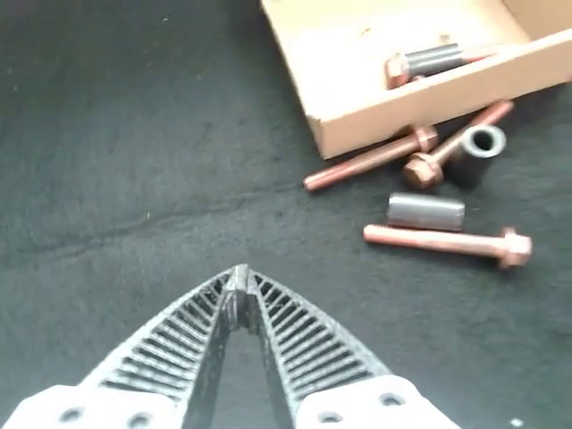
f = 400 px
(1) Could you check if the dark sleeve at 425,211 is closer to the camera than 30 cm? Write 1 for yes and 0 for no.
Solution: 1
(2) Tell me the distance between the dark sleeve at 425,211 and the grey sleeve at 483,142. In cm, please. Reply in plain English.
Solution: Between the dark sleeve at 425,211 and the grey sleeve at 483,142, the distance is 4.4 cm.
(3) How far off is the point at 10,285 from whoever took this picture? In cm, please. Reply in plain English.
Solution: From where the picture was taken, the point at 10,285 is about 24.1 cm away.
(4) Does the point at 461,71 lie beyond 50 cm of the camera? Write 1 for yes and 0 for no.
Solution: 0
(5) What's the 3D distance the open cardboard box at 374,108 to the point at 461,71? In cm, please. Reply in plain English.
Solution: The straight-line distance between the open cardboard box at 374,108 and the point at 461,71 is 4.6 cm.
